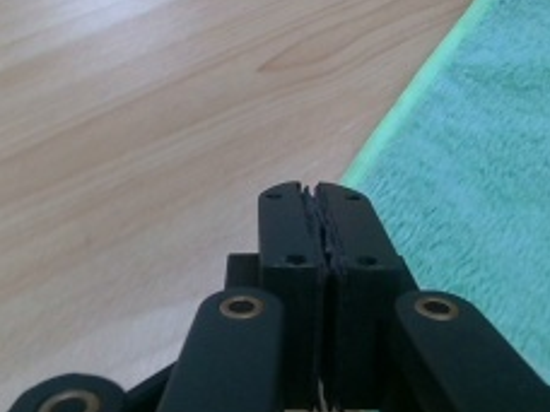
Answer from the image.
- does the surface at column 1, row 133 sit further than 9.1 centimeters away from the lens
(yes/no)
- Yes
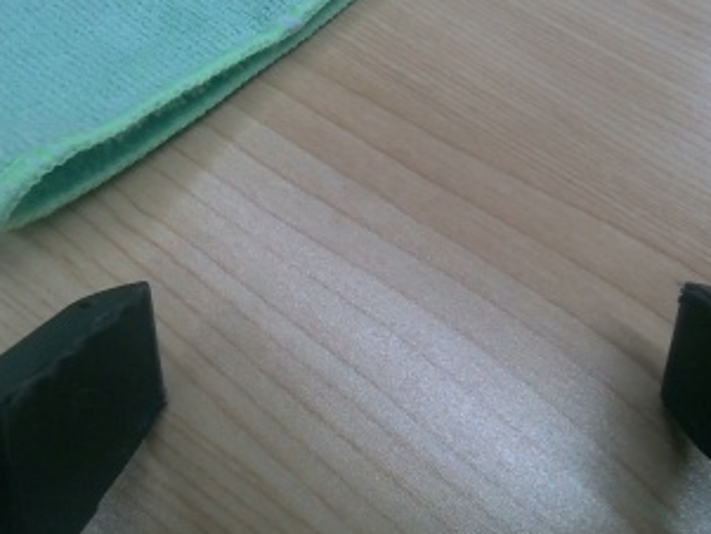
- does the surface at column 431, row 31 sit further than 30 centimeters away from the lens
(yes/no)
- No
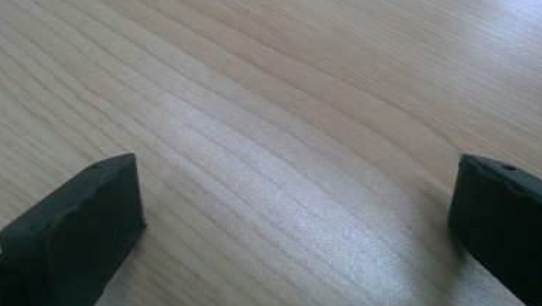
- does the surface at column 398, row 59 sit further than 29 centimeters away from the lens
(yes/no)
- No
